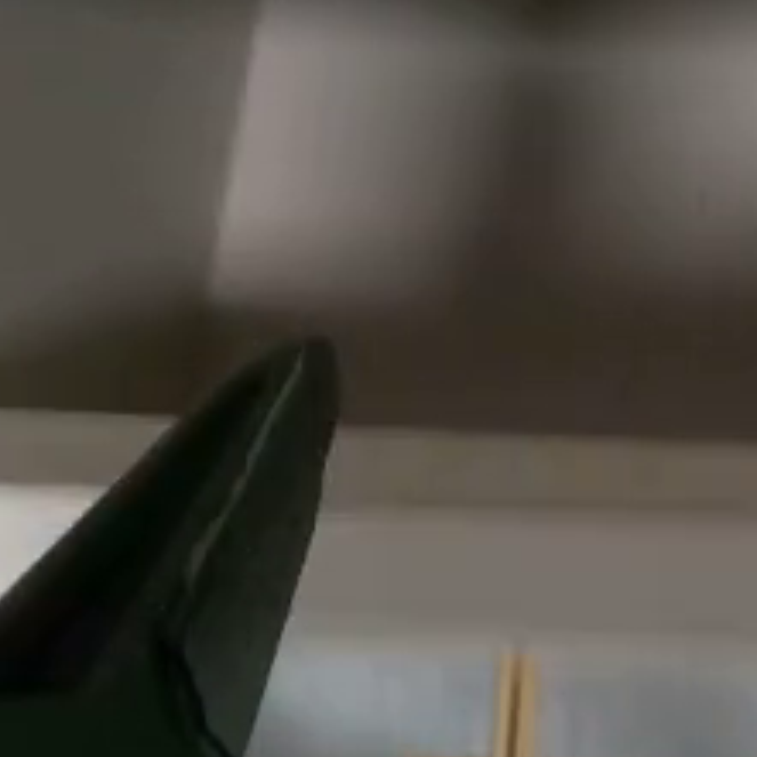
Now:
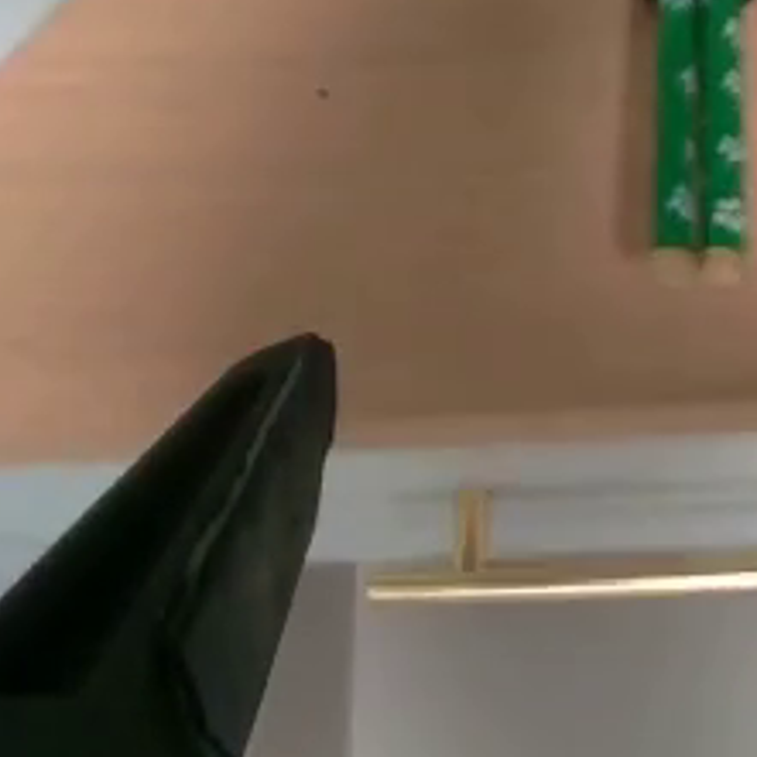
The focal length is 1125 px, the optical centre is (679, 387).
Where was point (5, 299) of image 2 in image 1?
out of view
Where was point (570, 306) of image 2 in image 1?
out of view
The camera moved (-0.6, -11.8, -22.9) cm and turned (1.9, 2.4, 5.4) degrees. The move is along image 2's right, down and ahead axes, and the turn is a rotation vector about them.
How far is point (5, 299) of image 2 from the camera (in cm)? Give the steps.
Match in image 1: out of view, so can't triangulate
Depth ≈ 18.1 cm
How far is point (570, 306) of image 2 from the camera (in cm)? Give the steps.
Match in image 1: out of view, so can't triangulate
Depth ≈ 17.9 cm
